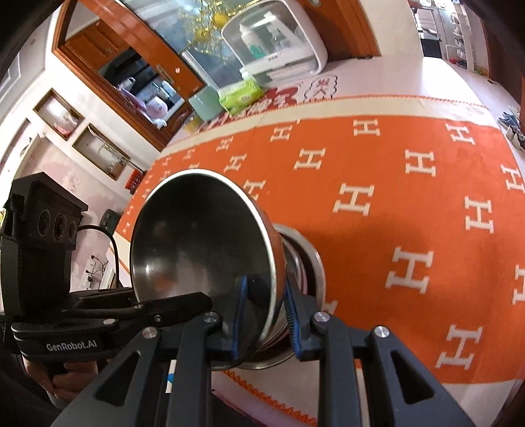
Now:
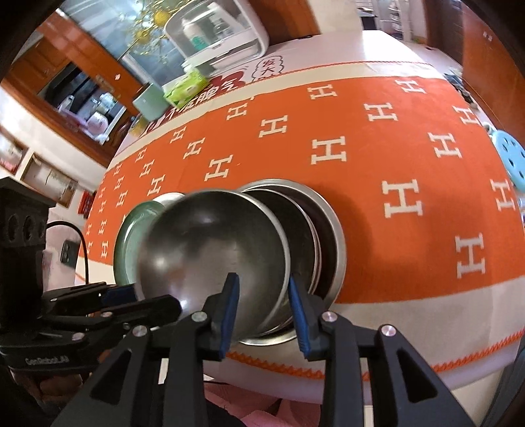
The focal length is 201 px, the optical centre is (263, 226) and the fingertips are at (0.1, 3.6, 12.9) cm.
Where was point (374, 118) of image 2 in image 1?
[411, 169]
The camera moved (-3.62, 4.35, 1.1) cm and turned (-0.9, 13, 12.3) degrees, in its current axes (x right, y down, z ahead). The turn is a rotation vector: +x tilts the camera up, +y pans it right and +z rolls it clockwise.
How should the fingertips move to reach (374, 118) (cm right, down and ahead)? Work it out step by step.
Same point in image 1: (411, 169)
Lens distortion: significant, but it mostly cancels in the depth
Corrected for the turn = (411, 169) rotated by (0.9, -13, -12.3) degrees = (337, 150)
Parallax in x = 337 - 374 = -37 px
Pixels from centre = 337 - 263 = 74 px
Depth = (focal length * move right - pixels from centre * move ahead) / parallax = (201 * (-3.62) - 74 * 1.1) / (-37) = (-727.62 - 81.4) / (-37) = -809.02 / (-37) = 21.9 cm
Right of the camera ≈ 15.6 cm
Down from the camera ≈ -15.1 cm
From the fingertips = (right, down, depth) - fingertips = (15.6, -15.1, 21.9) - (0.1, 3.6, 12.9) = (15.5, -18.7, 9.0) cm
Would closing now pinch that exact spot? no
